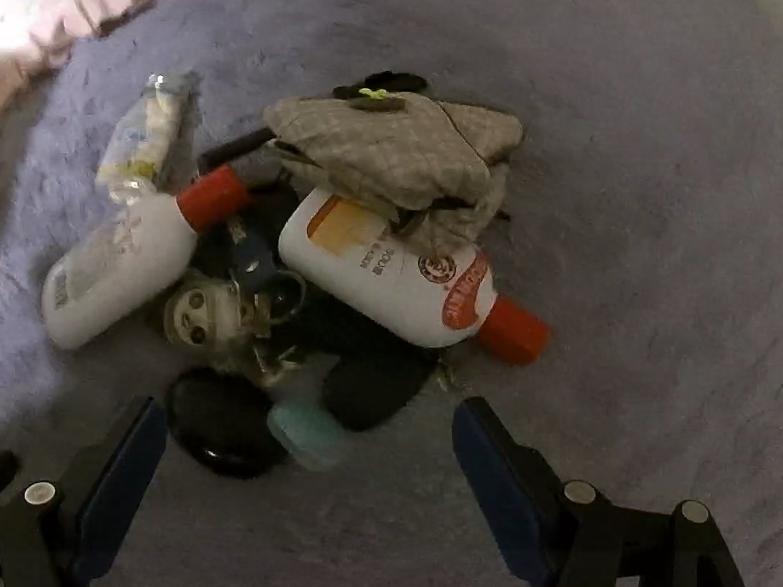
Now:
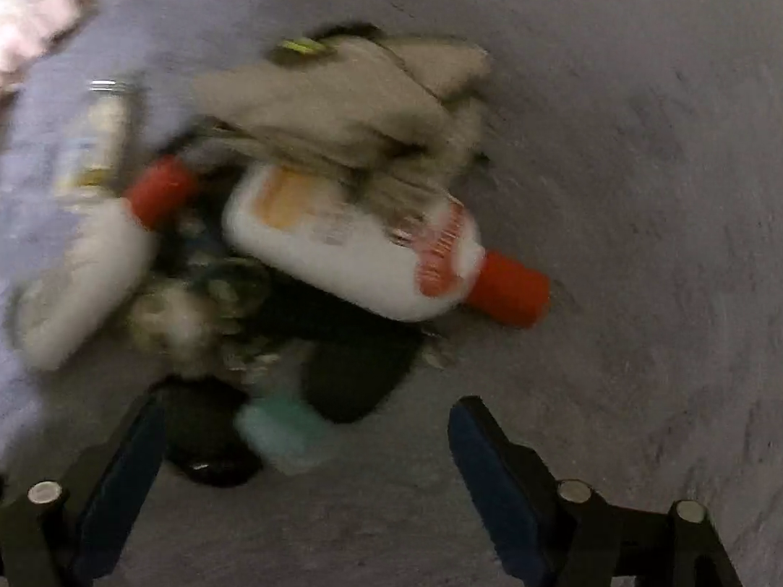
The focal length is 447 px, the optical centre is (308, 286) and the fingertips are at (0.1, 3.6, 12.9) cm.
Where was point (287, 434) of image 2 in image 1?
[307, 435]
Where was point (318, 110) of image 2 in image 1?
[386, 155]
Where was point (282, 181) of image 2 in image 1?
[333, 208]
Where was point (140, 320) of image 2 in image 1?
[185, 313]
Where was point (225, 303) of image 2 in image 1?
[264, 309]
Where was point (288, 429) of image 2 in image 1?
[308, 431]
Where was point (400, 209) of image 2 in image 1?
[437, 250]
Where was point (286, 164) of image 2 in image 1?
[342, 194]
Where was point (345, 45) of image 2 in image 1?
[413, 100]
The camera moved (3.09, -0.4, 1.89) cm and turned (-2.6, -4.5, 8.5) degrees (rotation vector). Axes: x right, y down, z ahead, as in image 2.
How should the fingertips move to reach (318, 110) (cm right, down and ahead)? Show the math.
In image 1: (386, 155)
Lens distortion: small
With the camera's turn undone = (386, 155) rotated by (2.6, 4.5, -8.5) degrees = (402, 117)
Disparity in x = 402 - 318 = 84 px
Pixels from centre = 402 - 308 = 94 px
Depth = (focal length * move right - pixels from centre * move ahead) / disparity = (447 * 3.09 - 94 * 1.89) / 84 = (1381.23 - 177.66) / 84 = 1203.57 / 84 = 14.3 cm
Right of the camera ≈ 0.3 cm
Down from the camera ≈ -5.9 cm
Offset = (right, down, depth) - fingertips = (0.3, -5.9, 14.3) - (0.1, 3.6, 12.9) = (0.2, -9.5, 1.4) cm
Between the fingers? no
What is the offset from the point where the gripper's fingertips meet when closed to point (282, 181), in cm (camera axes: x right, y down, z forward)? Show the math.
In image 1: (333, 208)
Lens distortion: small
With the camera's turn undone = (333, 208) rotated by (2.6, 4.5, -8.5) degrees = (355, 181)
Disparity in x = 355 - 282 = 73 px
Pixels from centre = 355 - 308 = 47 px
Depth = (focal length * move right - pixels from centre * move ahead) / disparity = (447 * 3.09 - 47 * 1.89) / 73 = (1381.23 - 88.83) / 73 = 1292.4 / 73 = 17.7 cm
Right of the camera = (x - centre x) * depth / focal length = (282 - 308) * 17.7 / 447 = -1.0 cm
Down from the camera = (y - centre y) * depth / focal length = (181 - 286) * 17.7 / 447 = -4.2 cm
Offset = (right, down, depth) - fingertips = (-1.0, -4.2, 17.7) - (0.1, 3.6, 12.9) = (-1.1, -7.8, 4.8) cm
Between the fingers? no
